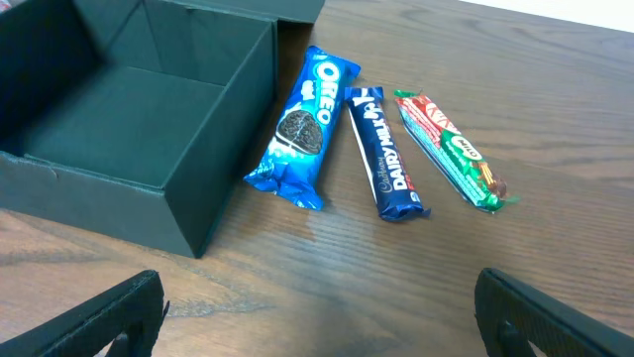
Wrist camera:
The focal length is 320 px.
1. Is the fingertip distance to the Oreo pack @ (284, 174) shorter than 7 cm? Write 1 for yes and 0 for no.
0
